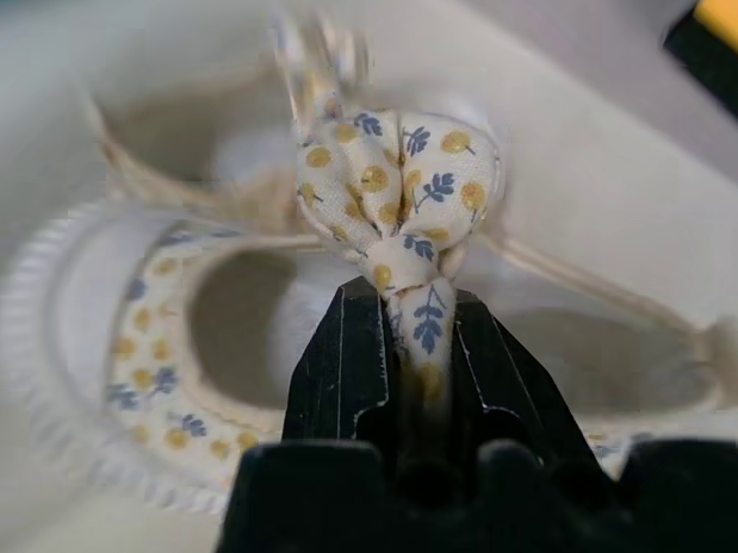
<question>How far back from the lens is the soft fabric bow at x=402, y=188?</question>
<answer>around 0.099 m</answer>
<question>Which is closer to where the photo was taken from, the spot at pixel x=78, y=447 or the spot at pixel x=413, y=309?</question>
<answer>the spot at pixel x=413, y=309</answer>
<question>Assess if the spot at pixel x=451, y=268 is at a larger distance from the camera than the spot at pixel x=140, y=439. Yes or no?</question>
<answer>no</answer>
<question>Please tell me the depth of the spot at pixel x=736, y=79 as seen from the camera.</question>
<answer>around 0.253 m</answer>
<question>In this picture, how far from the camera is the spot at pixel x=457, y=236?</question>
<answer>around 0.090 m</answer>
